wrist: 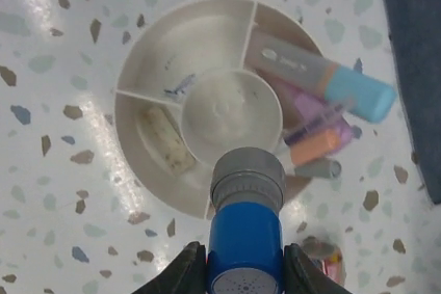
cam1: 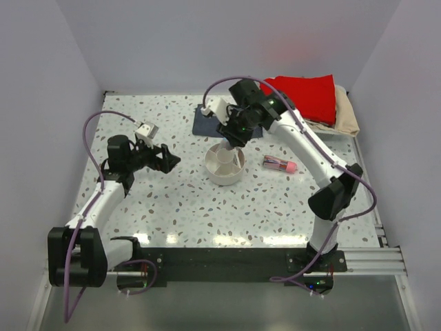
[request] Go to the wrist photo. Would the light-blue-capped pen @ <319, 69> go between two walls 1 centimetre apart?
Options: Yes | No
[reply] No
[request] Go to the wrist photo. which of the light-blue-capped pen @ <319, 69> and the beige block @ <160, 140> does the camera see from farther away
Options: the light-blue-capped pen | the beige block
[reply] the beige block
